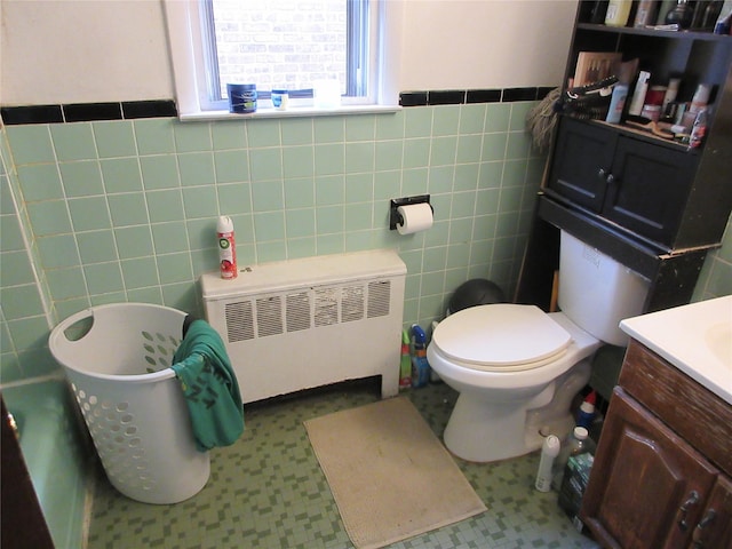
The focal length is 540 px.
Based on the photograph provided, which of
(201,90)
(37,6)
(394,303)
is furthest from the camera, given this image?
(394,303)

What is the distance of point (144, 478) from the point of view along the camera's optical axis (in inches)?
65.9

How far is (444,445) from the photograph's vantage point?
6.51 ft

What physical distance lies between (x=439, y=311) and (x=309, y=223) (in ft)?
2.35

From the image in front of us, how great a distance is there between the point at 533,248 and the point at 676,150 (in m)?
0.71

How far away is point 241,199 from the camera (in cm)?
180

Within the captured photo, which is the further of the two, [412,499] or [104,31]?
[412,499]

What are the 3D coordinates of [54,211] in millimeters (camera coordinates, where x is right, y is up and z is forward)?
(-924, 188, 1609)

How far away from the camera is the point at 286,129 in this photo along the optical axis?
1.75 m

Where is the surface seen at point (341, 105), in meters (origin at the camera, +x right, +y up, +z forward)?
(-0.08, 0.57, 1.83)

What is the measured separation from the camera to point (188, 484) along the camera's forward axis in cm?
173

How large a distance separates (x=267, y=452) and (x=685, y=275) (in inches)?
57.9

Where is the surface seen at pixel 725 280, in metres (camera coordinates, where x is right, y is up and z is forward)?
(1.02, -0.02, 1.54)

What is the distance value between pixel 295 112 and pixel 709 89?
1173 millimetres

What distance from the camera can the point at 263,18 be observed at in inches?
66.7

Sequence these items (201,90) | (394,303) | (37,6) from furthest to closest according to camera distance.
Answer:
(394,303) > (201,90) > (37,6)

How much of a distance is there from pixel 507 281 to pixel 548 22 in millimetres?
1017

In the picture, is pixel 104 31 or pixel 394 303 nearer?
pixel 104 31

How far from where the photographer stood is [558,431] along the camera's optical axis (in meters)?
2.02

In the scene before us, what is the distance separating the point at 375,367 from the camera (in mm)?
2119

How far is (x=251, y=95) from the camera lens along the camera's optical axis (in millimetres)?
1657

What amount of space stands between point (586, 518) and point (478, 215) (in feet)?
3.66

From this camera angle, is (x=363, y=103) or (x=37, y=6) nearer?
(x=37, y=6)
